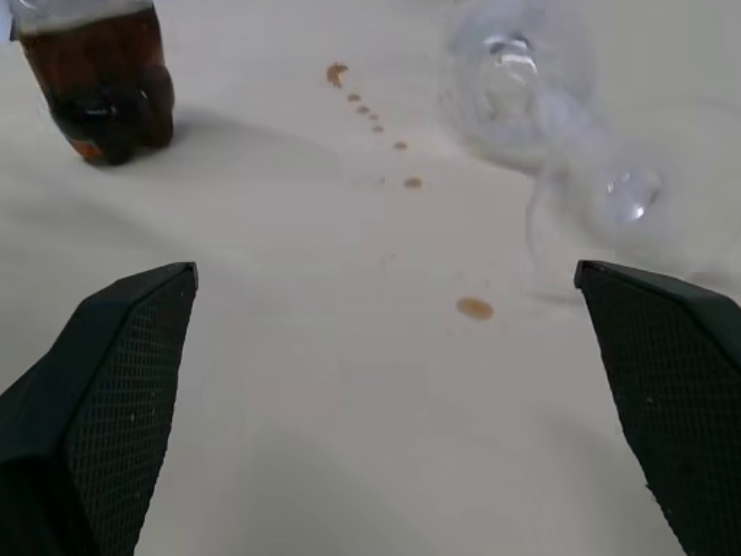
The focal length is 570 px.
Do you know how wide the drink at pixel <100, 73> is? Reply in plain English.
Something like 6.1 cm.
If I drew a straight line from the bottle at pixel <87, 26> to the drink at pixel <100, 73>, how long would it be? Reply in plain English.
I get 2.2 cm.
